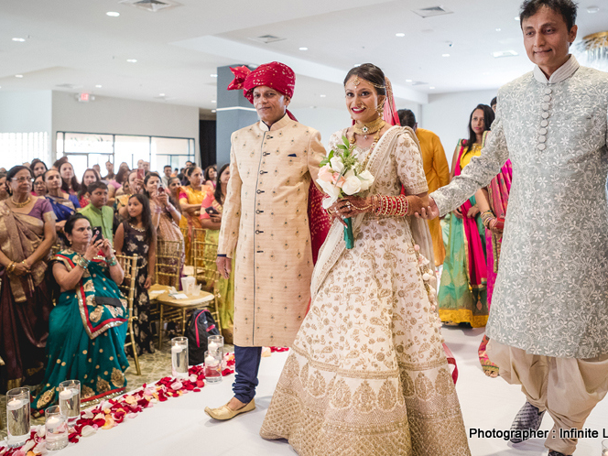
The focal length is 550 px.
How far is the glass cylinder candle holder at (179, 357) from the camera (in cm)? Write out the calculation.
Opposite edges: (179, 336), (180, 378)
Real size ≈ 23.1 cm
Size in pixels = √((180 - 179)² + (378 - 336)²) = 42 px
Depth = focal length · real size / size in pixels = 550 · 23.1 / 42 = 302.5 cm
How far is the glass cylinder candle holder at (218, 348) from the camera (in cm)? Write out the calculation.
Opposite edges: (217, 334), (218, 359)
Real size ≈ 14.0 cm
Size in pixels = √((218 - 217)² + (359 - 334)²) = 25 px
Depth = focal length · real size / size in pixels = 550 · 14.0 / 25 = 308.0 cm
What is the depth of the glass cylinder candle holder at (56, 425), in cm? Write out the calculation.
Opposite edges: (55, 405), (57, 449)
Real size ≈ 18.8 cm
Size in pixels = √((57 - 55)² + (449 - 405)²) = 44 px
Depth = focal length · real size / size in pixels = 550 · 18.8 / 44 = 235.0 cm
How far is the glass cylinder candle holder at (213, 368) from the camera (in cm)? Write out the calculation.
Opposite edges: (207, 350), (210, 383)
Real size ≈ 18.4 cm
Size in pixels = √((210 - 207)² + (383 - 350)²) = 33 px
Depth = focal length · real size / size in pixels = 550 · 18.4 / 33 = 306.7 cm
